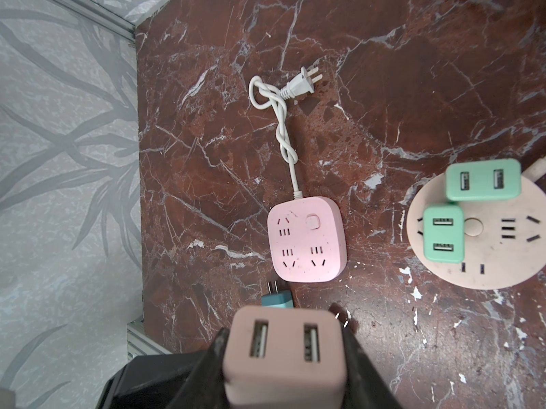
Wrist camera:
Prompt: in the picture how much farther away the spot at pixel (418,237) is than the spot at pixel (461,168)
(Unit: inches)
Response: 2.1 inches

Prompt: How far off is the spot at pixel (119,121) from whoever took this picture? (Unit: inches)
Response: 24.4 inches

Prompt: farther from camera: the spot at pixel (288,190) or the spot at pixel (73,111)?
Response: the spot at pixel (73,111)

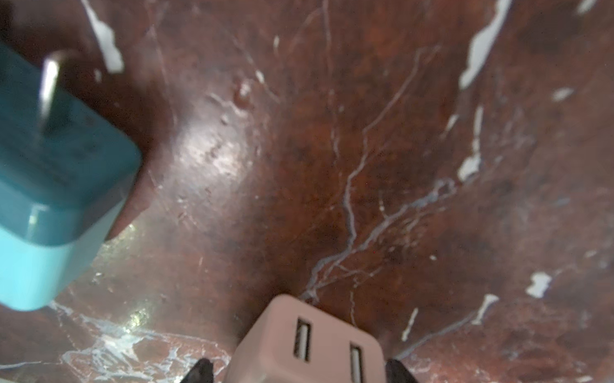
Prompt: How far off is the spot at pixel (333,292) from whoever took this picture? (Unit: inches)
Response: 3.4 inches

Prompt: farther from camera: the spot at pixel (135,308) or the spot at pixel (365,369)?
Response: the spot at pixel (135,308)

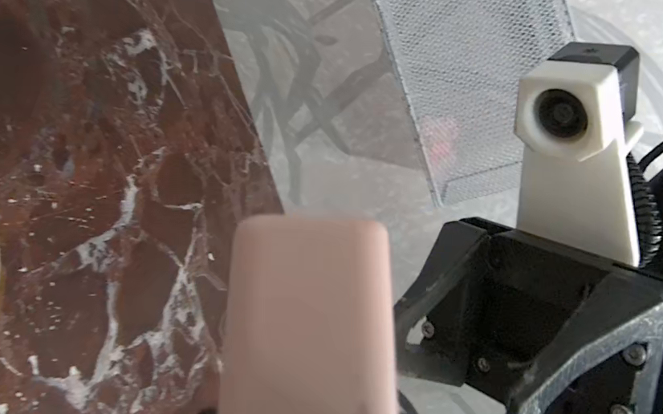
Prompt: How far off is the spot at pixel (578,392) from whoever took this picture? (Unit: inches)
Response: 8.3 inches

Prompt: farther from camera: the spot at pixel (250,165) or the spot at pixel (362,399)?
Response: the spot at pixel (250,165)

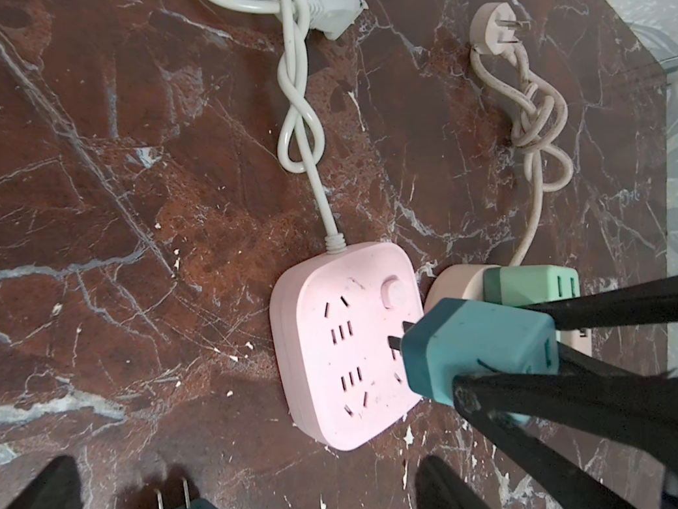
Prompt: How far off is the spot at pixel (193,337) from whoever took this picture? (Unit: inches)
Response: 8.6 inches

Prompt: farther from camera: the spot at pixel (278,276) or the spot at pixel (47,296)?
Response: the spot at pixel (278,276)

